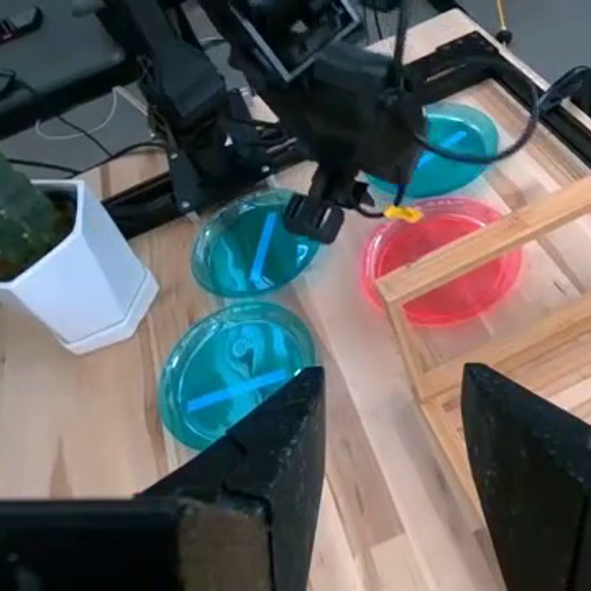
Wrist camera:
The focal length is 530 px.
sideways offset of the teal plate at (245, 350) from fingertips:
left: 11.0 centimetres
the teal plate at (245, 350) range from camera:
52.9 centimetres
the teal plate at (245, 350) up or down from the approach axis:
down
